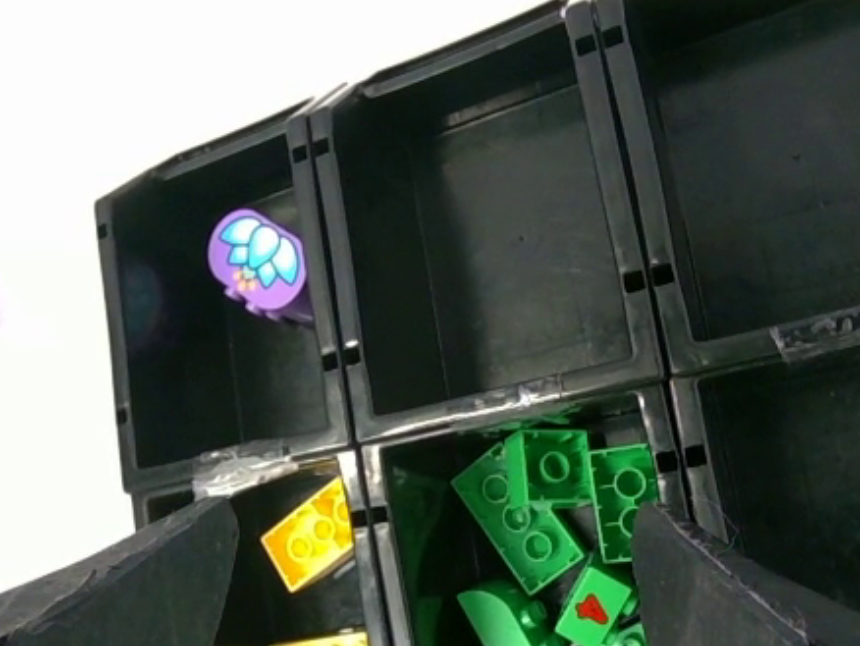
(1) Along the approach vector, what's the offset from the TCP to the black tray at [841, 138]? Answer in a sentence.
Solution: For the fingertips to be even with the black tray at [841, 138], the arm must advance 8.2 inches.
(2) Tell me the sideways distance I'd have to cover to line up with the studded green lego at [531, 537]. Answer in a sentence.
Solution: Centering the tool tip on the studded green lego at [531, 537] calls for a sideways translation of 1.4 inches right.
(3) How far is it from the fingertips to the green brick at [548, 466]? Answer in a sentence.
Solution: The straight-line distance between the gripper tips and the green brick at [548, 466] is 7.3 inches.
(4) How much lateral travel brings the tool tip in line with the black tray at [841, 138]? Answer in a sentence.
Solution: To be in line with the black tray at [841, 138], the fingertips should slide 6.3 inches right.
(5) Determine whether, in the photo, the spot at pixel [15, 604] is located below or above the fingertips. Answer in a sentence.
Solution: In the photo, the spot at pixel [15, 604] is below the fingertips.
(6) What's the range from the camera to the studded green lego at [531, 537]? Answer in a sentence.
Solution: The studded green lego at [531, 537] is at a depth of 13.3 inches.
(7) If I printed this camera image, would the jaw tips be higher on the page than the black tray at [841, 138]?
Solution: No.
